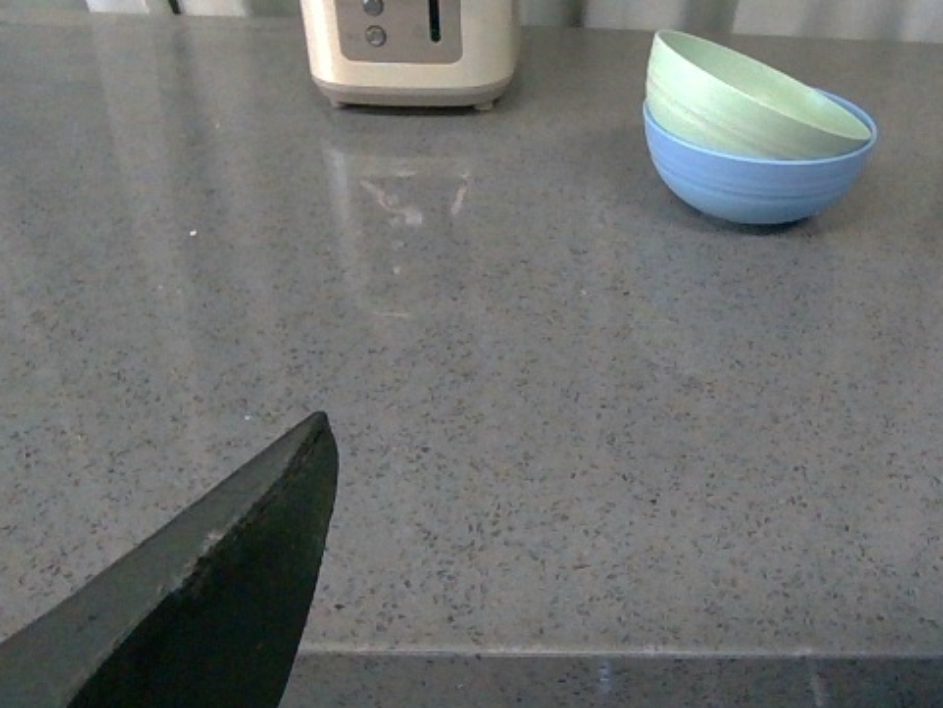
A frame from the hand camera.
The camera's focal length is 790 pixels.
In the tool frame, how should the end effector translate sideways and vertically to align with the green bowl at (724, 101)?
right: 64 mm, down: 51 mm
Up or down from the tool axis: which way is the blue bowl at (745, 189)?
down
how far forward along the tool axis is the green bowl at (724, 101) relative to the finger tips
approximately 311 mm
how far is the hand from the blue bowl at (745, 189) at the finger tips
approximately 329 mm
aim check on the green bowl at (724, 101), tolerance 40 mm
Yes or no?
no
